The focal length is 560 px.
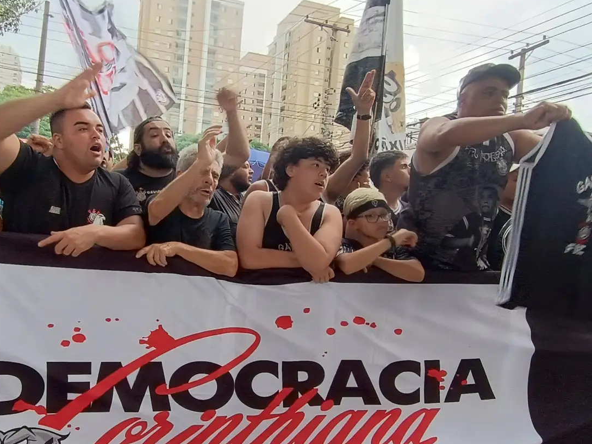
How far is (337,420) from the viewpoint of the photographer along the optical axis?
251cm

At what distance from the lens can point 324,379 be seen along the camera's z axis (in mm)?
2507

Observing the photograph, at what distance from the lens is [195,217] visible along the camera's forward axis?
96.9 inches

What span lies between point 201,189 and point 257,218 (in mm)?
293

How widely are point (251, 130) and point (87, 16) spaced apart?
33713 mm

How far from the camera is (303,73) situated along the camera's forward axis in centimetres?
3914

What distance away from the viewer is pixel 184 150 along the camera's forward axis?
3068 mm

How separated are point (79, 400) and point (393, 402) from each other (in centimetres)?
142

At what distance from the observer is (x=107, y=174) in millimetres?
2513

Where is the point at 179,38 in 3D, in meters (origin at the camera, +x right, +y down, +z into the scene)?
(-7.49, -11.55, 35.22)

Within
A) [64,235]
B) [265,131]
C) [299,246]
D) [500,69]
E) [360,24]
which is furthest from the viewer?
[265,131]

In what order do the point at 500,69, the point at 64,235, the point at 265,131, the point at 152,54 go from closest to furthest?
the point at 64,235 < the point at 500,69 < the point at 152,54 < the point at 265,131

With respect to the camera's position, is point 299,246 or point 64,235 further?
point 299,246

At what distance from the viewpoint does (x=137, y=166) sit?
2973 mm

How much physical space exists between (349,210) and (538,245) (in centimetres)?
98

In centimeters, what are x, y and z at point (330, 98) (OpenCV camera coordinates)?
(181, -706, 3314)

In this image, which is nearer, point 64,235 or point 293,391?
point 64,235

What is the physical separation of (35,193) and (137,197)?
0.48m

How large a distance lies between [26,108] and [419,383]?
214 centimetres

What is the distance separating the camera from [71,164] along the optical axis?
7.90 feet

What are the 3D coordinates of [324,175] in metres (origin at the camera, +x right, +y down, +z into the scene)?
(0.12, -0.21, 2.63)

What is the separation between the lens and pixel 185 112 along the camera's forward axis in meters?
38.6

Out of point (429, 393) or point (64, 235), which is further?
point (429, 393)
